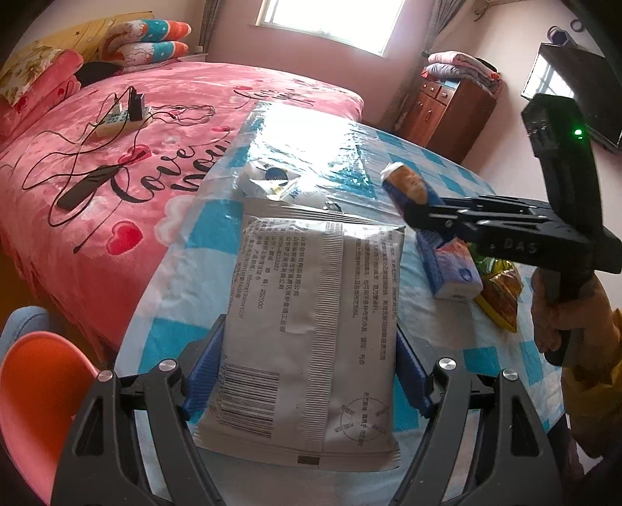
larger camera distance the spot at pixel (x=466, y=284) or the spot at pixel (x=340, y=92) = The spot at pixel (x=340, y=92)
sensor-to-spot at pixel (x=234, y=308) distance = 10.4 cm
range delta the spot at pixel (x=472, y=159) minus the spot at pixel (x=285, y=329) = 112.9 cm
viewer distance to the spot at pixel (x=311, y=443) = 7.4 cm
